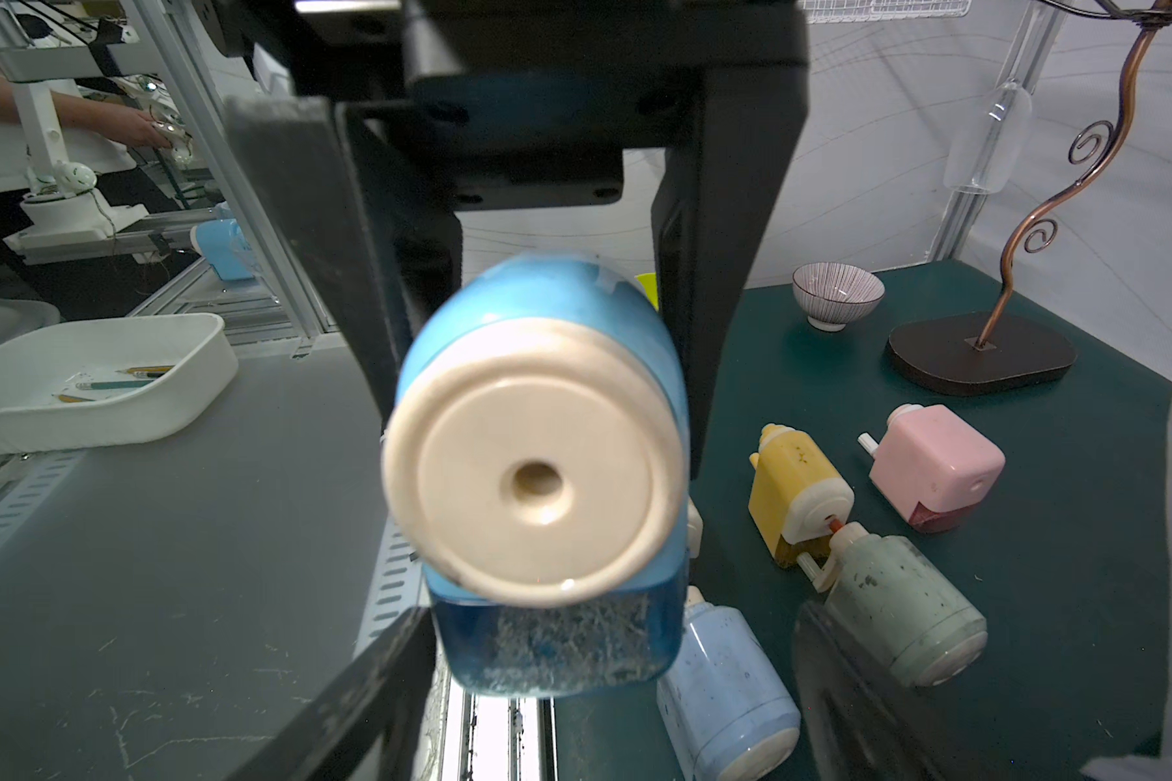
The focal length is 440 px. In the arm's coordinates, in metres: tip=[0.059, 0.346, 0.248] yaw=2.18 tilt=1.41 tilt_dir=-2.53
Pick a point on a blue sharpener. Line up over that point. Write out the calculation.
Blue sharpener: at (576, 405)
Where the gripper would land: (611, 631)
Error right in the image ≈ -0.004 m
Error up in the image ≈ -0.002 m
Image right, in the arm's axes = (cos(yaw), sin(yaw)) = (cos(2.18), sin(2.18)) = (-0.572, 0.820)
Image up, in the arm's axes = (-sin(yaw), cos(yaw)) = (-0.820, -0.572)
Move = error right × image right + error up × image up = -0.004 × (-0.572, 0.820) + (-0.002) × (-0.820, -0.572) = (0.004, -0.002) m
Target = tip + move = (0.059, 0.346) + (0.004, -0.002) = (0.063, 0.344) m
Distance to move = √(0.004² + (-0.002)²) = 0.004 m
Lined up to begin with (within 0.02 m)? 0.004 < 0.02, so yes
